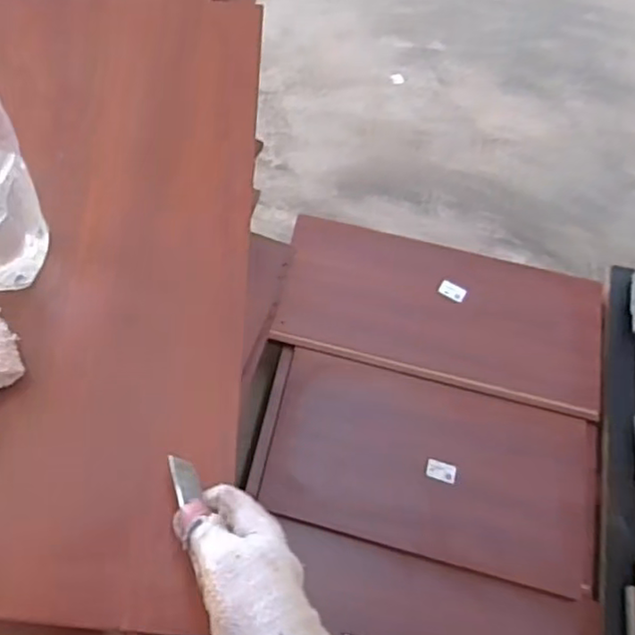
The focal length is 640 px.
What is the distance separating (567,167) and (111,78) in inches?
63.83

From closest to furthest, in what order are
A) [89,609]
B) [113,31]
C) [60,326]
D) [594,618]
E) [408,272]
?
[89,609] → [60,326] → [113,31] → [594,618] → [408,272]

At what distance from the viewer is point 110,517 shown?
1.472 feet

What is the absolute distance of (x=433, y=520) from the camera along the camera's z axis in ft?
4.724

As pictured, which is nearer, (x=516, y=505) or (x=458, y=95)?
(x=516, y=505)

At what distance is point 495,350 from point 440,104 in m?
0.884

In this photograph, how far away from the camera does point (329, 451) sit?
1446 millimetres

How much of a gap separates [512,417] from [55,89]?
119.6cm

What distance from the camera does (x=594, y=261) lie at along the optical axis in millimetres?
1886

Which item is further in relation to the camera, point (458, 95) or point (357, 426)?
point (458, 95)

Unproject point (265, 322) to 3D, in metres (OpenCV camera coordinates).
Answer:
(-0.106, 0.012, 1.240)

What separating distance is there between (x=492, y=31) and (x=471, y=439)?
1.475 meters

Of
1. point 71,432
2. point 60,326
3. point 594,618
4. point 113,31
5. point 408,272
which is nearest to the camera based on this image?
point 71,432

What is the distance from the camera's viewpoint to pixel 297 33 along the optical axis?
2276 mm

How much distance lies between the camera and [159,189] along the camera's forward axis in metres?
0.616

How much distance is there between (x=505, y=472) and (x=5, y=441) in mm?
1219

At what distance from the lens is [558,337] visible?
5.579ft

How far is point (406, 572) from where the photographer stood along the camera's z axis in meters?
1.333

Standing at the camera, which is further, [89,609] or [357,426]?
[357,426]

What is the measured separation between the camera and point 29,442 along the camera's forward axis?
467mm

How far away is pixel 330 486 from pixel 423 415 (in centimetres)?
26.5

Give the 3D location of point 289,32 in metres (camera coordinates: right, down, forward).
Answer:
(-0.116, -0.952, 2.288)

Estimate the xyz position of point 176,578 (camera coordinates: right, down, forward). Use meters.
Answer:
(-0.105, 0.195, 0.454)
